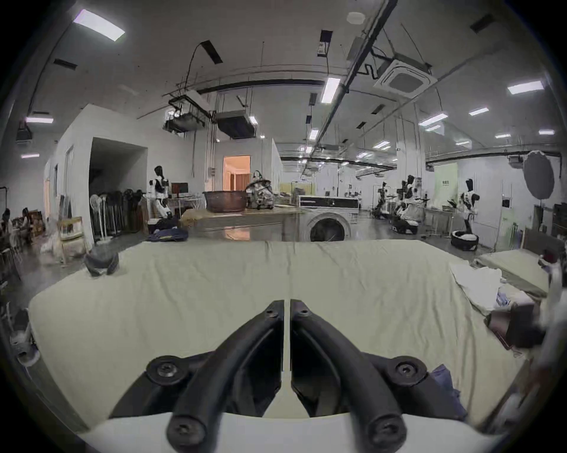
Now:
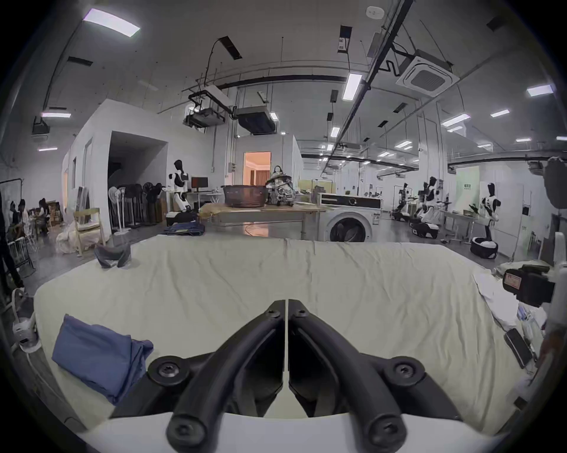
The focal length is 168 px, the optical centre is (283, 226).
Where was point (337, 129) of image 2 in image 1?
[315, 131]
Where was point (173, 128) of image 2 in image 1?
[153, 133]
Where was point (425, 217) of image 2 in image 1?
[404, 214]
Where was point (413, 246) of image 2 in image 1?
[390, 242]
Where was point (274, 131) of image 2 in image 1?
[253, 134]
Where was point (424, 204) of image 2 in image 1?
[403, 202]
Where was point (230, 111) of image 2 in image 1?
[210, 116]
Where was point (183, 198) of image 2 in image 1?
[164, 204]
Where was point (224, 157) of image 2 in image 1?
[204, 162]
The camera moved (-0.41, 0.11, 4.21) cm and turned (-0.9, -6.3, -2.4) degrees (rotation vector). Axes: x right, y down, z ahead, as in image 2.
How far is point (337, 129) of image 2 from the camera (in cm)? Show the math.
In image 1: (315, 131)
Lens distortion: too large to triangulate
Estimated depth ≈ 602.5 cm
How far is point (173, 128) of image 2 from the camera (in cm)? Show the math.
In image 1: (153, 133)
Lens distortion: too large to triangulate
Estimated depth ≈ 389.0 cm
